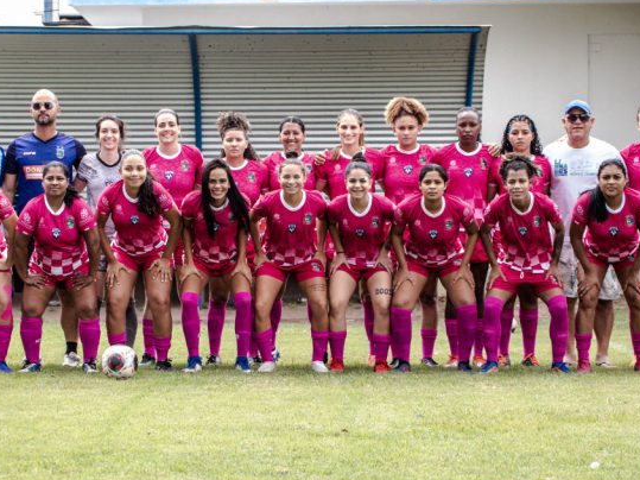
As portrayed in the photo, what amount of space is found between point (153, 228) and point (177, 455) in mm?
3811

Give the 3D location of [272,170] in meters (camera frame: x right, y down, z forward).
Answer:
(-0.39, -0.56, 9.67)

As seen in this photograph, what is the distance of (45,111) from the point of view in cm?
958

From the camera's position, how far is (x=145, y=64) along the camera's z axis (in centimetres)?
1477

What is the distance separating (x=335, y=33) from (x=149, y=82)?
7.98ft

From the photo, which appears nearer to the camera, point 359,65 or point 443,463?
point 443,463

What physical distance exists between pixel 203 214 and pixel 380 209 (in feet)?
4.48

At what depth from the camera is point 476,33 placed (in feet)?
46.4

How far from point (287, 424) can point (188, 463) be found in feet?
3.71

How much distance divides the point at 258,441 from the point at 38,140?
477cm

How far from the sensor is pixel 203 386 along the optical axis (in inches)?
317

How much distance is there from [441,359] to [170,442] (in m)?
4.76

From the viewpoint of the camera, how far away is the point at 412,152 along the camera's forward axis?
9.89m

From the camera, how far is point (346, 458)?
18.2 ft

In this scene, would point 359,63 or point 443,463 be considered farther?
point 359,63

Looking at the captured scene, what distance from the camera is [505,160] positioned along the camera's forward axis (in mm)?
9611

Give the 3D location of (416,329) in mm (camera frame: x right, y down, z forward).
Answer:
(1086, 1013, 13507)

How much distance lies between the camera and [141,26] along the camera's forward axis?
15677 mm

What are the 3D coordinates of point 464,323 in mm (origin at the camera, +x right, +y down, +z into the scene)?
(1117, 646, 9230)

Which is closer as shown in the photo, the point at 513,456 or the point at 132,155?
the point at 513,456

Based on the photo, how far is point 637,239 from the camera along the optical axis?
907 cm

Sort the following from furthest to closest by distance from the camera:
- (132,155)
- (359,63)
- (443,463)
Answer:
(359,63)
(132,155)
(443,463)

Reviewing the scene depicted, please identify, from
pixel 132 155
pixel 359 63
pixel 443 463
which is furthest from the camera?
pixel 359 63
